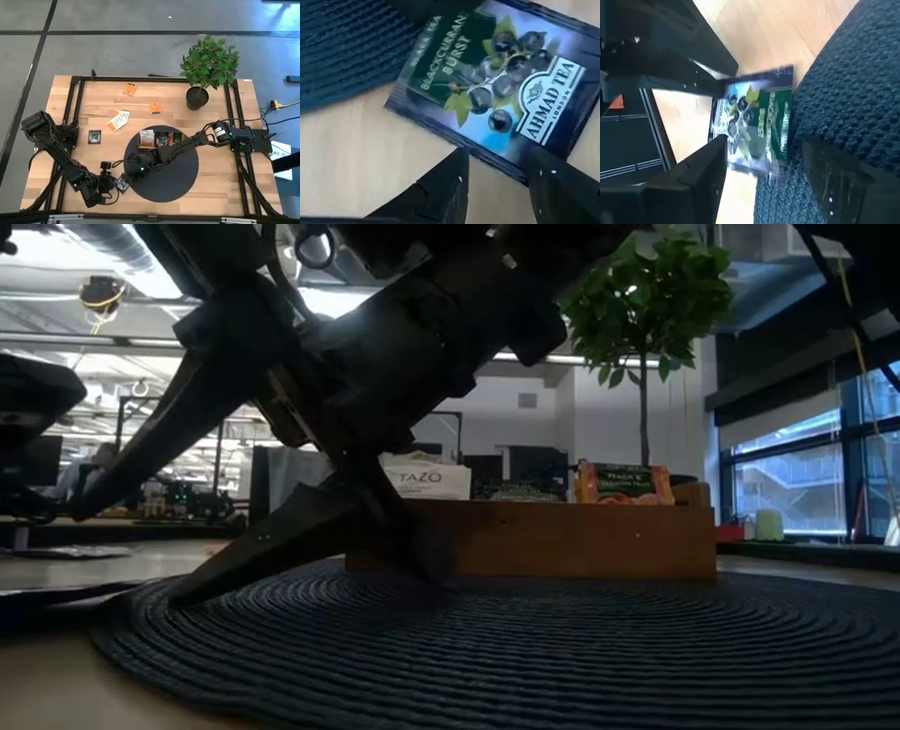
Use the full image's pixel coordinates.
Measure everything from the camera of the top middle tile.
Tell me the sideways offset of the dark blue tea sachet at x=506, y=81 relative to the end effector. Roughly 0.7 centimeters right.
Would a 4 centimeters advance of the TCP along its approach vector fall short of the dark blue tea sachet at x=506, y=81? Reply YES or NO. NO
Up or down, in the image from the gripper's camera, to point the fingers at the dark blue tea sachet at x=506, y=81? Up in the wrist-cam view.
